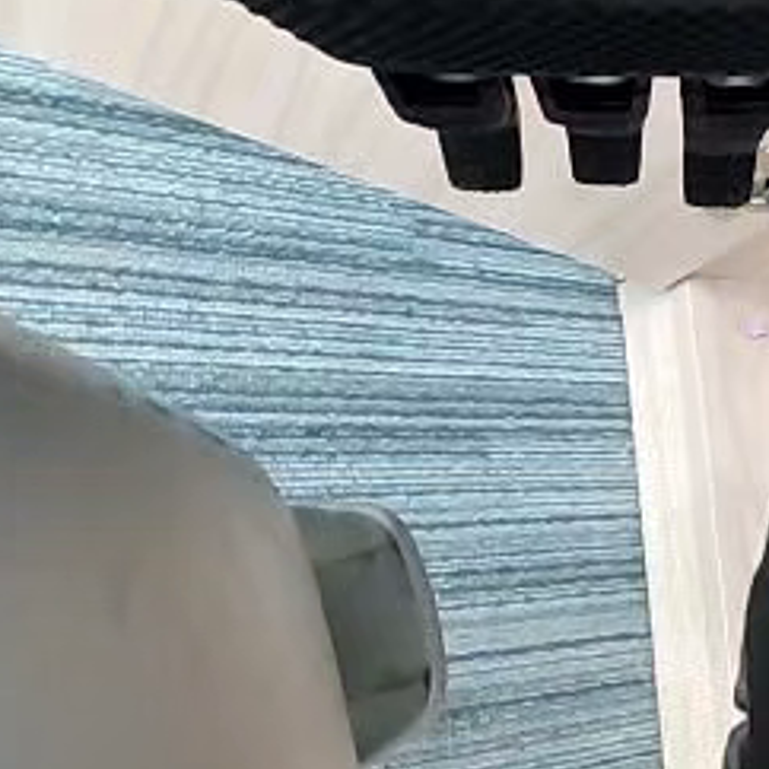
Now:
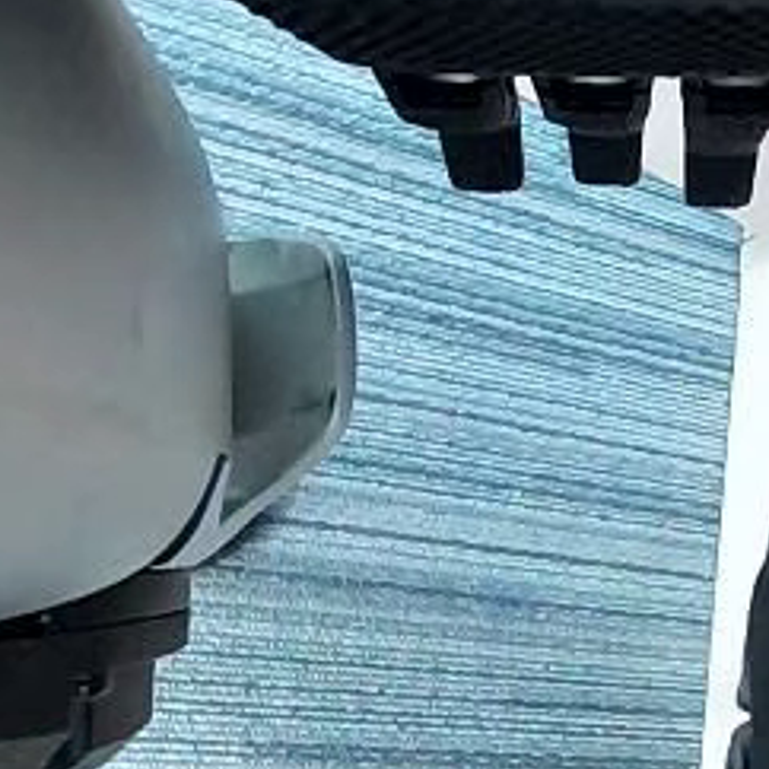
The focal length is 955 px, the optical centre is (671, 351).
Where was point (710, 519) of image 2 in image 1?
[636, 574]
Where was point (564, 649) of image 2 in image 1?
[513, 748]
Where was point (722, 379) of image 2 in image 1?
[623, 428]
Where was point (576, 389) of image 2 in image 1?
[477, 472]
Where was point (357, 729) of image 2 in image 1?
out of view
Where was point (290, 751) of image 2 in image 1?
out of view
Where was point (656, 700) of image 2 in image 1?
out of view
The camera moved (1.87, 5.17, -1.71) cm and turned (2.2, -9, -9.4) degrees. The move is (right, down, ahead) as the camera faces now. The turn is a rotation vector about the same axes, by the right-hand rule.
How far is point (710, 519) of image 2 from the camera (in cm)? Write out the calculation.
Same point in image 1: (636, 574)
Lens distortion: small
With the camera's turn undone = (636, 574) rotated by (-2.2, 9, 9.4) degrees = (747, 617)
Parallax in y = 617 − 519 = 98 px
Pixels from centre = 617 − 351 = 266 px
Depth = (focal length × move down − pixels from centre × move ahead) / parallax = (955 × 5.17 − 266 × (-1.71)) / 98 = (4937.35 − (-454.86)) / 98 = 5392.21 / 98 = 55.0 cm
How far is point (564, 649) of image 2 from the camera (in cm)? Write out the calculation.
Same point in image 1: (513, 748)
Lens distortion: small
With the camera's turn undone = (513, 748) rotated by (-2.2, 9, 9.4) degrees = (597, 765)
Parallax in y = 765 − 649 = 116 px
Pixels from centre = 765 − 351 = 414 px
Depth = (focal length × move down − pixels from centre × move ahead) / parallax = (955 × 5.17 − 414 × (-1.71)) / 116 = (4937.35 − (-707.94)) / 116 = 5645.29 / 116 = 48.7 cm
